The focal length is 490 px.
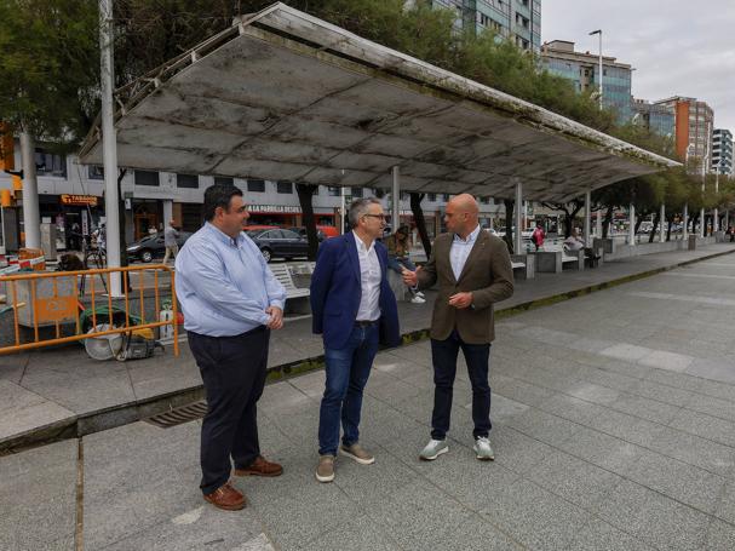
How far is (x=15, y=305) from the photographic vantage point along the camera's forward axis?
5285 millimetres

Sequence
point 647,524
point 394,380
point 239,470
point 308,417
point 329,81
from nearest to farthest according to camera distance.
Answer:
point 647,524
point 239,470
point 308,417
point 394,380
point 329,81

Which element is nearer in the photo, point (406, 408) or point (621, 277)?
point (406, 408)

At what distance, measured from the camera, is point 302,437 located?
3800 millimetres

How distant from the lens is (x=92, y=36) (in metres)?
7.95

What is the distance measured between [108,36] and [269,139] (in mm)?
2853

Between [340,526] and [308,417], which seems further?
[308,417]

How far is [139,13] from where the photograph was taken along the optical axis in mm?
7838

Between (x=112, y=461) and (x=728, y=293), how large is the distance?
13.1m

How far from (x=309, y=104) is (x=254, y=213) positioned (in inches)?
1236

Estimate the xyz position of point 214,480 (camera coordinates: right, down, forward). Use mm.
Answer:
(-870, 1167, 2811)

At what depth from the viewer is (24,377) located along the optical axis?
195 inches

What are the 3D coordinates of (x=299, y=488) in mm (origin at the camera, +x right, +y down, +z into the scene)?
(-419, 1318, 3052)

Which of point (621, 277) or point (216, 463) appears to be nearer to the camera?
point (216, 463)

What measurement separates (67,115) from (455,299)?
29.4ft

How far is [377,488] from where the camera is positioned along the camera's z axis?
10.0 ft

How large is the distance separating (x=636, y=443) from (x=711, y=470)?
0.49m

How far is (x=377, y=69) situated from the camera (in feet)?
20.5

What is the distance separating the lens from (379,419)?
417cm

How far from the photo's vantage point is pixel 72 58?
784 centimetres

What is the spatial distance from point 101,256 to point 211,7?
411 inches

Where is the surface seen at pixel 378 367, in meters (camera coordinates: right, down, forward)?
(0.13, 1.07, 5.73)

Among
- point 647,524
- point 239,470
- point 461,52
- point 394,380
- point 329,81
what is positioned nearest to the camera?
point 647,524
